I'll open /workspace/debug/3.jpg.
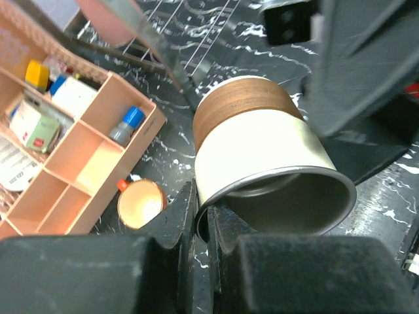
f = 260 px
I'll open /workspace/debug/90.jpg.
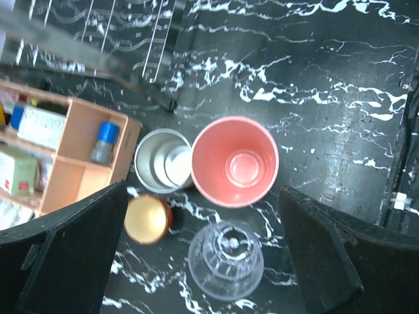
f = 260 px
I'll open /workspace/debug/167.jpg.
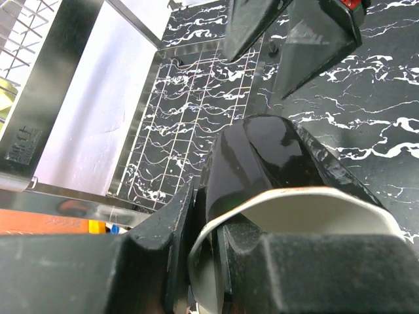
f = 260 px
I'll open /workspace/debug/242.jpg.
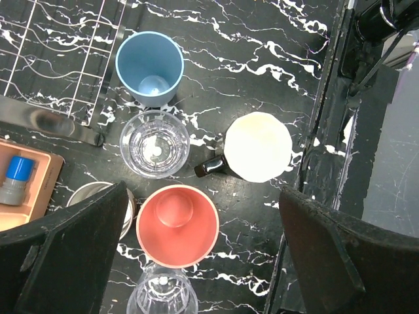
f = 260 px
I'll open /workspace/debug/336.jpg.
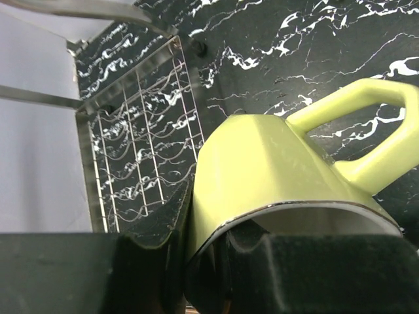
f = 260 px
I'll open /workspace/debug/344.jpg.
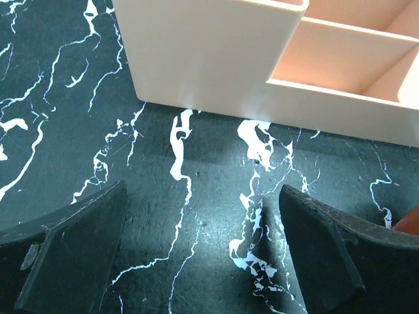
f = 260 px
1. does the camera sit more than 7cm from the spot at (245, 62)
yes
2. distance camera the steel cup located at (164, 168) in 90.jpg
39.5cm
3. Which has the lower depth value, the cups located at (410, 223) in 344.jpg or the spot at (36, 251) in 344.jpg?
the spot at (36, 251) in 344.jpg
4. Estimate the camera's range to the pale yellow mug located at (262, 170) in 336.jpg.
9.4cm
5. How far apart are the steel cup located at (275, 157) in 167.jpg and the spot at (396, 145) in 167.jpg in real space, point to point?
35.9cm
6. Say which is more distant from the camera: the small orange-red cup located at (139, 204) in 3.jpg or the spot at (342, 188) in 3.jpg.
the small orange-red cup located at (139, 204) in 3.jpg
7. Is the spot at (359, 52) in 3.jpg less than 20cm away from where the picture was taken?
yes
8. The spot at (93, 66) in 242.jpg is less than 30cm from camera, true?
no
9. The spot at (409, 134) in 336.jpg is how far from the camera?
8.0cm
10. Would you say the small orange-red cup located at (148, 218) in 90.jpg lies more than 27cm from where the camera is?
yes
